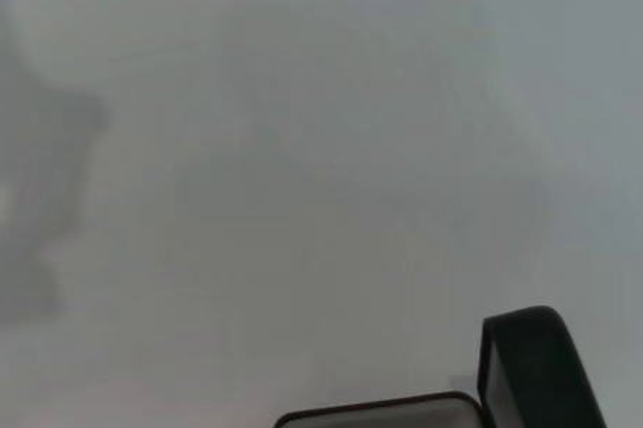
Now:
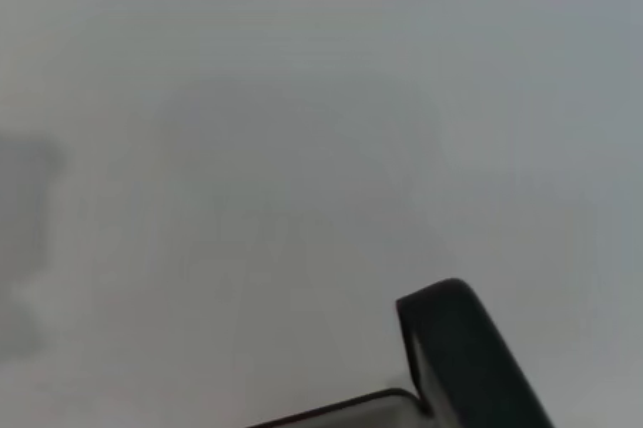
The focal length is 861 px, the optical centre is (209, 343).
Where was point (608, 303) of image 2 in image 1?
out of view
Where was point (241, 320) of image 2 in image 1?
[314, 300]
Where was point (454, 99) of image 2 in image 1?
[554, 95]
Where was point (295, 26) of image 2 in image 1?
out of view
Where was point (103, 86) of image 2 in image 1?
[203, 40]
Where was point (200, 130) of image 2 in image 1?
[295, 98]
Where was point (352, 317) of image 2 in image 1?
[424, 311]
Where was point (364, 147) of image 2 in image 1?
[457, 136]
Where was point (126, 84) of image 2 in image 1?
[226, 41]
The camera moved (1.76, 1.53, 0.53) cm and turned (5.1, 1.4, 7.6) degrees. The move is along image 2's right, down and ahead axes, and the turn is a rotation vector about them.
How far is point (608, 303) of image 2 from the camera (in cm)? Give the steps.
Match in image 1: out of view, so can't triangulate
Depth by eye: about 31.8 cm
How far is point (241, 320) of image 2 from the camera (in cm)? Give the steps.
Match in image 1: (314, 300)
Lens distortion: small
Without the rotation = (314, 300) rotated by (-5.1, -1.4, -7.6) degrees = (291, 364)
Disparity in x = 291 - 241 = 50 px
Pixels from centre = 291 - 209 = 82 px
Depth = (focal length * move right - pixels from centre * move ahead) / disparity = (861 * 1.76 - 82 * 0.53) / 50 = (1515.36 - 43.46) / 50 = 1471.9 / 50 = 29.4 cm
